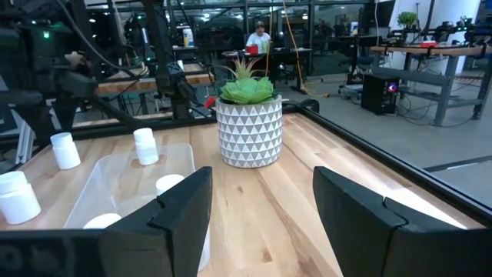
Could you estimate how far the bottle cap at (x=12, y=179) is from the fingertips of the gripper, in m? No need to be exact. 0.43
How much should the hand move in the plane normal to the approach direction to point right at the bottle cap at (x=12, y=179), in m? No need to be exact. left 0.34, then down 0.13
